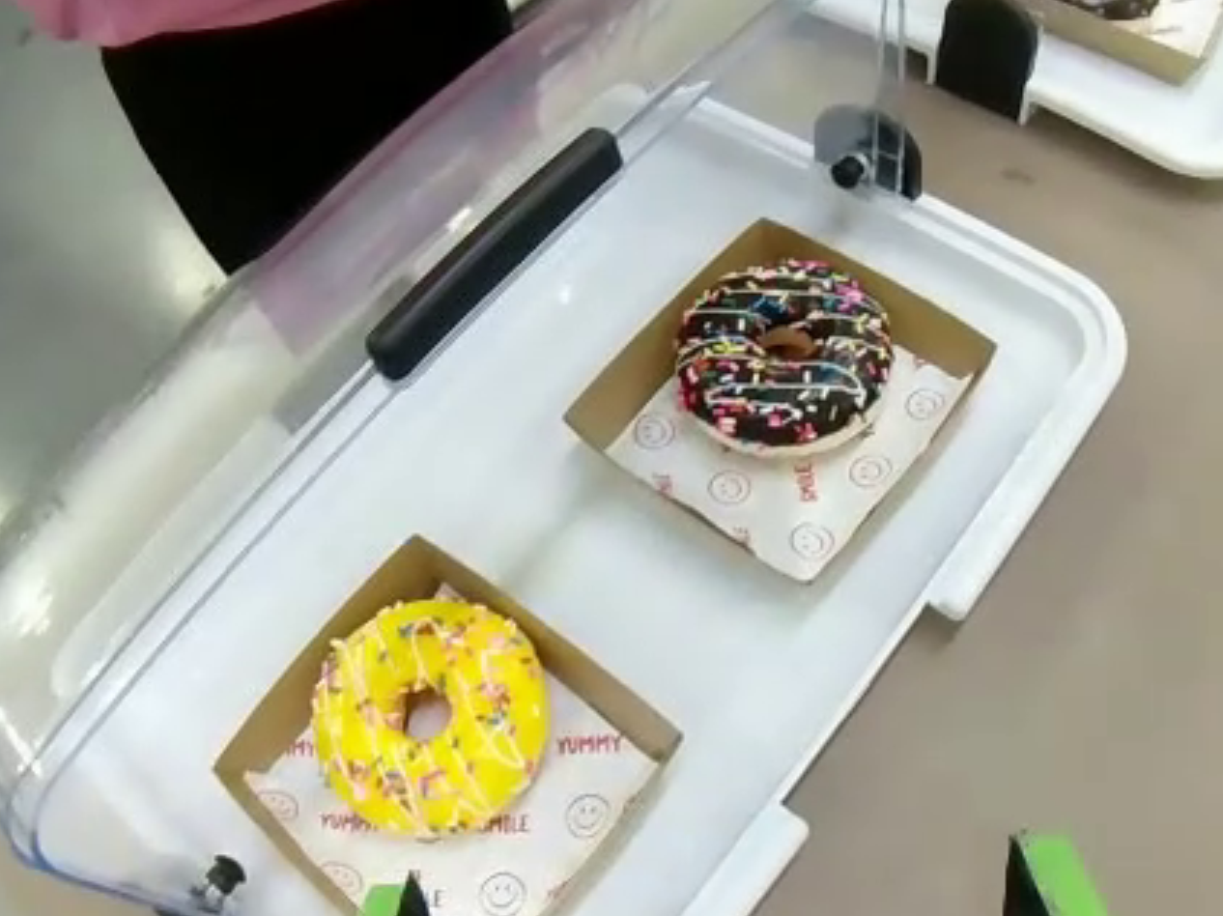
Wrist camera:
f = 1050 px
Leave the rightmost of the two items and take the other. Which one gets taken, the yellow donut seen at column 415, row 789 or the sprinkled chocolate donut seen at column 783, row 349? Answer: The yellow donut.
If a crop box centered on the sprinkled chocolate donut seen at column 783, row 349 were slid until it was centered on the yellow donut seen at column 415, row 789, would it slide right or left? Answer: Left.
